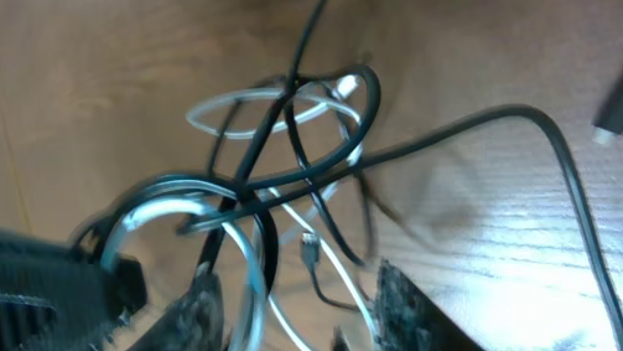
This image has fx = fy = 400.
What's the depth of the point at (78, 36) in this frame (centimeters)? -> 47.7
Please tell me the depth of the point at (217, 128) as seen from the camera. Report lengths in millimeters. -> 344
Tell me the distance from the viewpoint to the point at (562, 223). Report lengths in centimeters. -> 19.7
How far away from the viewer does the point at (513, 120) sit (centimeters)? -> 20.0
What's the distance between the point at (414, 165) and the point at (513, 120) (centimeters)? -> 5.8
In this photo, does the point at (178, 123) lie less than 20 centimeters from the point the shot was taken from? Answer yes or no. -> No
